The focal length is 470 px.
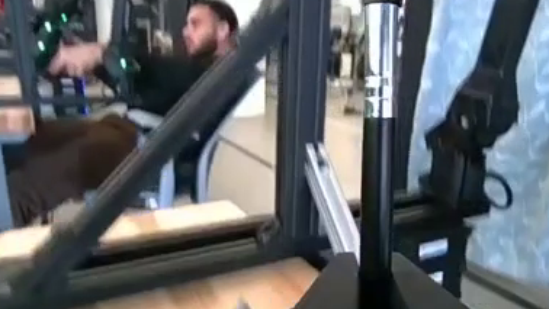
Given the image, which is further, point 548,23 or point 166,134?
point 548,23

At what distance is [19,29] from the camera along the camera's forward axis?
153.4 centimetres

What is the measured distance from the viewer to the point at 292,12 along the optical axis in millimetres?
386

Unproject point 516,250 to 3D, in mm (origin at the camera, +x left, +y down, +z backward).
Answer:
(-1105, 434, -2002)

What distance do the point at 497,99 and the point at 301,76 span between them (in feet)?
0.815

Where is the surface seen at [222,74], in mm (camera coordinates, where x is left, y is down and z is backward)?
(39, -62, -388)

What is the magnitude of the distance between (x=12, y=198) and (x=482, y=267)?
192.6 centimetres

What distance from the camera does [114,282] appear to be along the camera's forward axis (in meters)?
0.378

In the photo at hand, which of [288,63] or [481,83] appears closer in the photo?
[288,63]

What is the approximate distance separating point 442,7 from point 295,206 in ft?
6.431

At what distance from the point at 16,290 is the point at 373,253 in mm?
338

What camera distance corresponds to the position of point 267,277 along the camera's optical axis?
41.0 cm

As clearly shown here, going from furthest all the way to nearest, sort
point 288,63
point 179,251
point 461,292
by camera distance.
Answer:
point 461,292 > point 179,251 > point 288,63

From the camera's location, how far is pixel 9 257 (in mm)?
402

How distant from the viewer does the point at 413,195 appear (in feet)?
1.878

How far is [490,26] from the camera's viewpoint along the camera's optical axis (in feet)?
1.689

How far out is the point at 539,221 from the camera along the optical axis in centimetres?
187.5

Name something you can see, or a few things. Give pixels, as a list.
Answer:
- person (141, 92)
- dark brush (372, 121)
